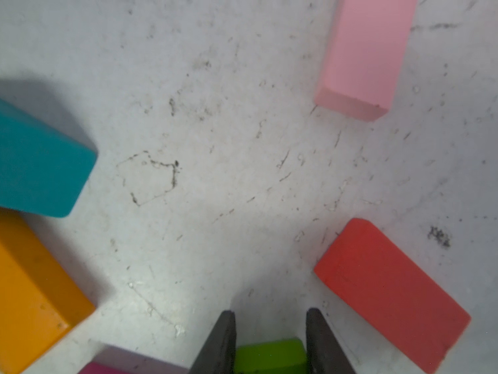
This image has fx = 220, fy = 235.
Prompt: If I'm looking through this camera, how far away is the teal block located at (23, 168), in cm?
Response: 8.1 centimetres

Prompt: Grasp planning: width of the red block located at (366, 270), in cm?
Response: 2.9 centimetres

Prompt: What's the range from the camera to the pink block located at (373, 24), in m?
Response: 0.089 metres

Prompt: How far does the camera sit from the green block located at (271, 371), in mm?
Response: 85 millimetres

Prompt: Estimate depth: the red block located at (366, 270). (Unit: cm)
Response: 8.9 centimetres

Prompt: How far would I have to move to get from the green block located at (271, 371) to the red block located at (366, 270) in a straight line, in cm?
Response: 5.1 centimetres

